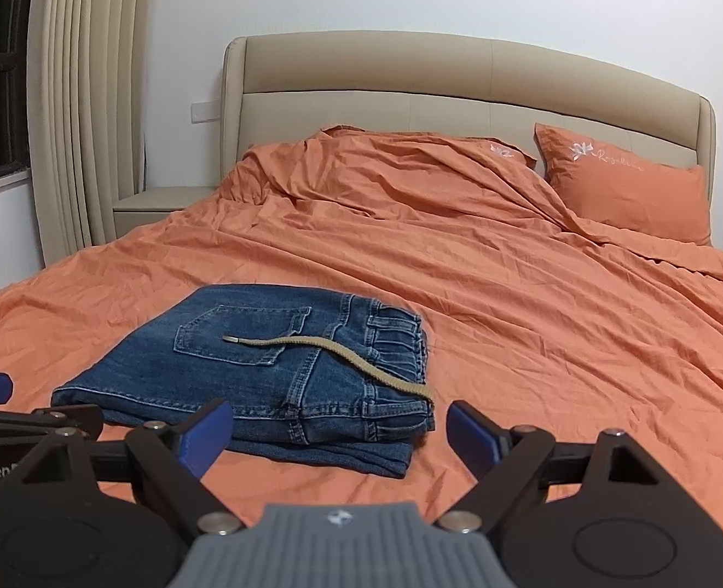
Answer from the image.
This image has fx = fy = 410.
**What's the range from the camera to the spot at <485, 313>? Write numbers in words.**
Fifty-seven centimetres.

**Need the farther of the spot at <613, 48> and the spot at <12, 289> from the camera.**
The spot at <613, 48>.

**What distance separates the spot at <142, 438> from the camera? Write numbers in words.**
Eight centimetres.

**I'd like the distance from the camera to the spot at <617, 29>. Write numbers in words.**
One hundred nine centimetres.

